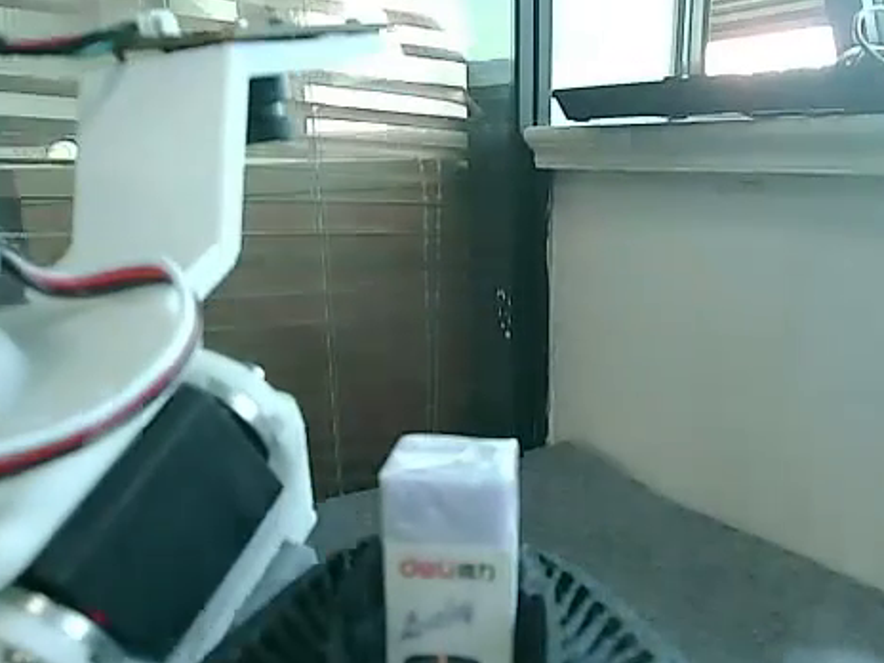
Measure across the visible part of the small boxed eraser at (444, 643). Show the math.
Physical size ~ 1.7 cm
Opposite edges: (385, 643), (515, 643)
Size in pixels = 515 - 385 = 130 px
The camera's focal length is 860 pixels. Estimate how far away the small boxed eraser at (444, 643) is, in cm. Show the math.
Distance from the camera = focal length * physical size / size in pixels = 860 * 1.7 / 130 = 11.2 cm
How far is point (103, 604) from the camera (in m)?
0.099
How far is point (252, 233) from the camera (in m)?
0.627
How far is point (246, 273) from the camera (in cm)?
63.0
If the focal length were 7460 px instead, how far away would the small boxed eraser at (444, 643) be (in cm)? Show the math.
Distance from the camera = focal length * physical size / size in pixels = 7460 * 1.7 / 130 = 97.6 cm
